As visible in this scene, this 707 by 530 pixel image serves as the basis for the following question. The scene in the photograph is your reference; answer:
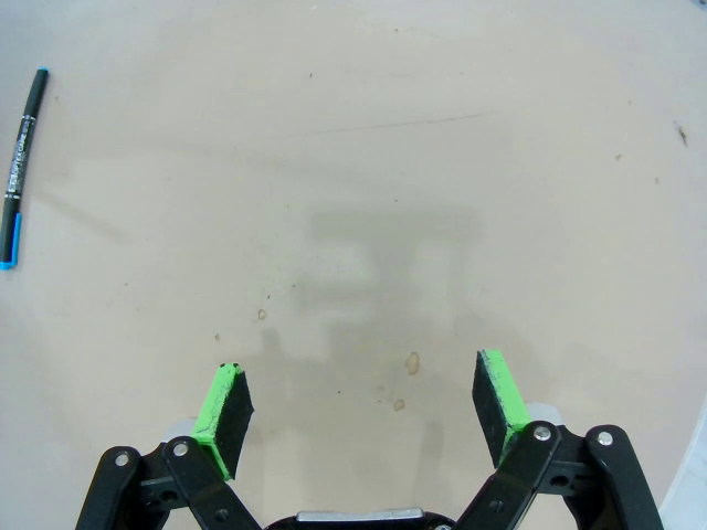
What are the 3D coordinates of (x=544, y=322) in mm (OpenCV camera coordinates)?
(98, 25, 191)

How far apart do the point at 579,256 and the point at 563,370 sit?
61 mm

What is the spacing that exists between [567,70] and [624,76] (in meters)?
0.045

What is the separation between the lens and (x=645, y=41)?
18.3 centimetres

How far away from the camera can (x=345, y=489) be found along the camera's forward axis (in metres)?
0.195

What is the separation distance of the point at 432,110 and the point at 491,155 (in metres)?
0.037

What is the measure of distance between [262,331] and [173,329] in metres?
0.048

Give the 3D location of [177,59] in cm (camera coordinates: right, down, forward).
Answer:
(-9.9, -12.0, 18.6)

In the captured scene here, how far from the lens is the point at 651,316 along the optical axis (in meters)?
0.190

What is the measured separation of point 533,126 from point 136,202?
0.213 m

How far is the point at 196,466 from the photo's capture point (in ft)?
0.266

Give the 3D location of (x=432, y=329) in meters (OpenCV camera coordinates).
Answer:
(0.038, 0.027, 0.191)

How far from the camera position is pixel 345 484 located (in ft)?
0.639

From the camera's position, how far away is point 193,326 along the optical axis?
19.2cm

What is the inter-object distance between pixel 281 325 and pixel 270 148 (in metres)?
0.087

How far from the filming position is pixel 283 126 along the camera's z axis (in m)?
0.188

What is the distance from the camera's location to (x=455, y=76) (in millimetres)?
186

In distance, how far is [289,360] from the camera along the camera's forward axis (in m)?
0.192
